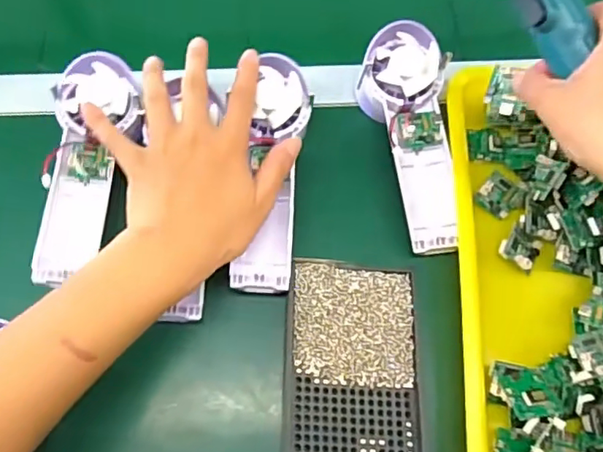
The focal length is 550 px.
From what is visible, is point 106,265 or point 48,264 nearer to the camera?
point 106,265

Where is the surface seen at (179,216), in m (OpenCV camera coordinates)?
(-0.075, -0.006, 0.326)

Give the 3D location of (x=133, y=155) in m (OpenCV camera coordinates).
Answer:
(-0.117, -0.049, 0.369)

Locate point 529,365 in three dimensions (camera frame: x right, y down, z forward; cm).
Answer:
(15.1, 9.3, 39.0)

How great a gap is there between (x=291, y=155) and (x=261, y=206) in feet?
0.170

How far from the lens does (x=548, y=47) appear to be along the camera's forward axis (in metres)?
0.360

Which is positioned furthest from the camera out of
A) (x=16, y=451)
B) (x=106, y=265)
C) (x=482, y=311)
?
(x=482, y=311)

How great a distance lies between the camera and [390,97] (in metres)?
0.436

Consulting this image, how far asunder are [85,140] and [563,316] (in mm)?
370

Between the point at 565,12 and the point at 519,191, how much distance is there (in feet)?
0.438

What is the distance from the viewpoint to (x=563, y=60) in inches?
14.02

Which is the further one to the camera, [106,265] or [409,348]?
[409,348]

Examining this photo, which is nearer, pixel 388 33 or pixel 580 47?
pixel 580 47

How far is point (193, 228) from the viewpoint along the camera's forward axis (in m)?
0.328

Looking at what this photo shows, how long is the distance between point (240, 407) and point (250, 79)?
0.231 meters

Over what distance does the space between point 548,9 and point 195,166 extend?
0.236 metres

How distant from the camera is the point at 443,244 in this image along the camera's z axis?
0.409 m

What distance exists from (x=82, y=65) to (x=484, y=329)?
351 mm

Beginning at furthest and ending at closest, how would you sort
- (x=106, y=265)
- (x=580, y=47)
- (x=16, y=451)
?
(x=580, y=47) → (x=106, y=265) → (x=16, y=451)

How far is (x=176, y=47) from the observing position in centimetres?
103.8

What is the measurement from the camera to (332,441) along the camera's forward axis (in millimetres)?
359

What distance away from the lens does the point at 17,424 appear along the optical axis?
0.249m

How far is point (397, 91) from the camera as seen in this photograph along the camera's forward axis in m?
0.438
